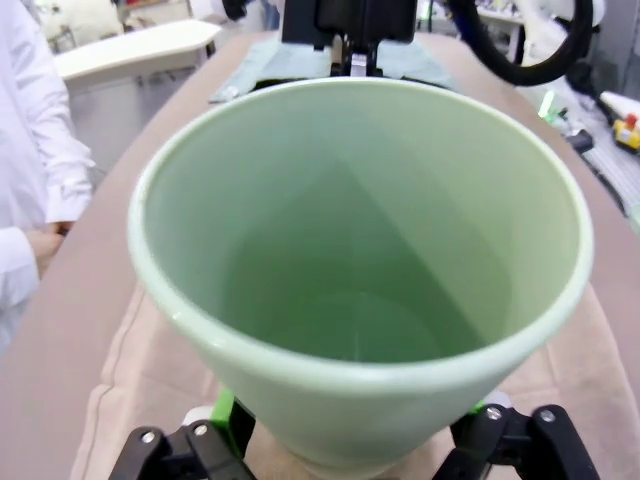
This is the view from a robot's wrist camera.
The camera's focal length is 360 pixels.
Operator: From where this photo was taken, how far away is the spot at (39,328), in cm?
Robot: The spot at (39,328) lies at roughly 22.3 centimeters from the camera.
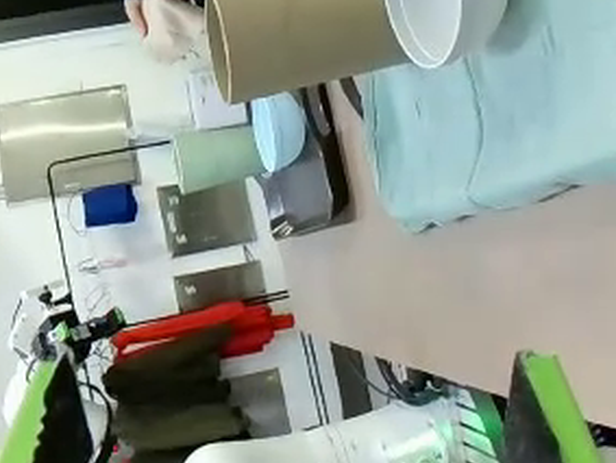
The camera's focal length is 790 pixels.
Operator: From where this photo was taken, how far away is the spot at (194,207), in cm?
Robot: The spot at (194,207) lies at roughly 484.4 centimeters from the camera.
